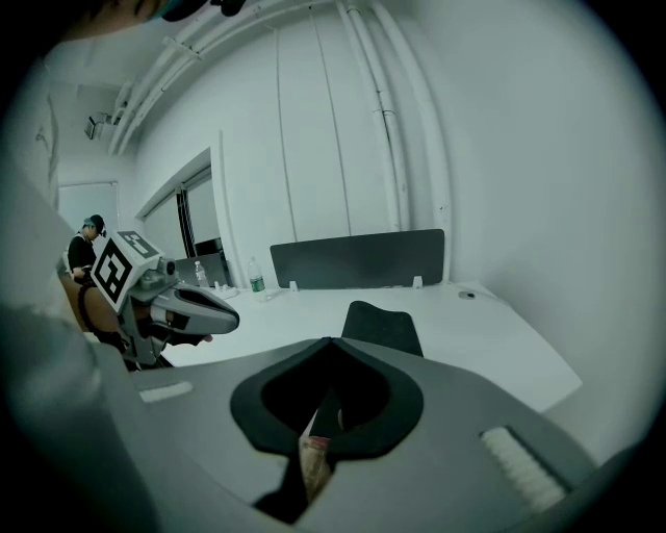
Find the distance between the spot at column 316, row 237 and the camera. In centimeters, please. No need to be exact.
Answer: Around 82 cm
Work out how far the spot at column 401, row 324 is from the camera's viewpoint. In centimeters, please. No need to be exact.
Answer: Around 44 cm
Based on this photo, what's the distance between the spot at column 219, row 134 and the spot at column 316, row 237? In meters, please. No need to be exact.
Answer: Around 1.00 m
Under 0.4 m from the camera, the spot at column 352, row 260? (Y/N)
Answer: N
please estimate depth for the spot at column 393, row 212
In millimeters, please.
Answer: Around 615 mm
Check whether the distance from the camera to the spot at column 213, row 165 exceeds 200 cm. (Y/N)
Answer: N
